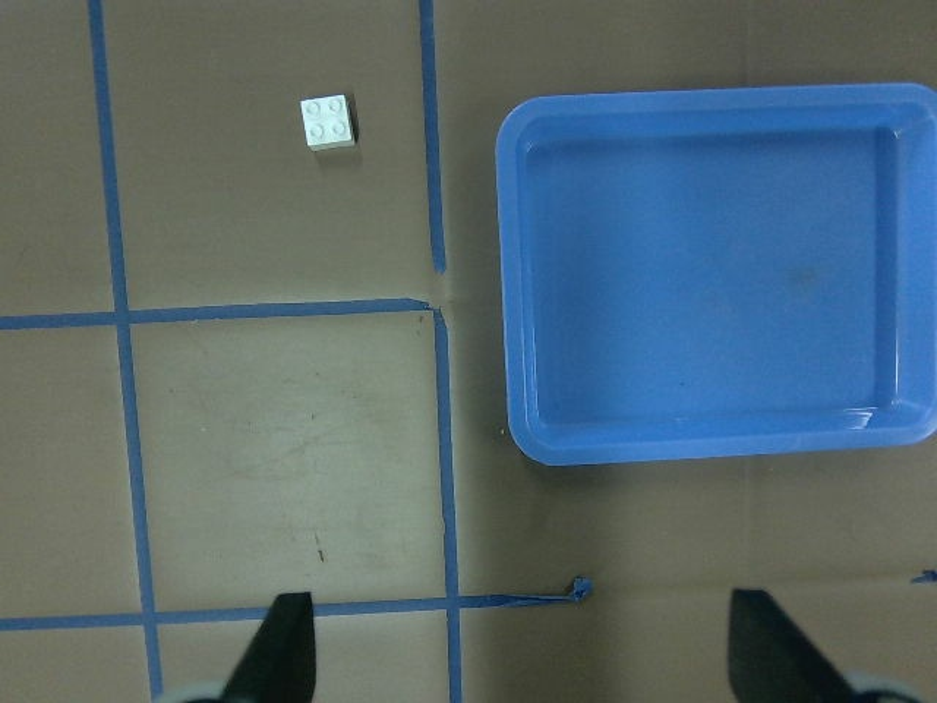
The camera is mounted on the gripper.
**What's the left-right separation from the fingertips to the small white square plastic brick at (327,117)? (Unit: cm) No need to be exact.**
12 centimetres left.

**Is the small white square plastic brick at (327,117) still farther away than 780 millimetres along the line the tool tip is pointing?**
Nope.

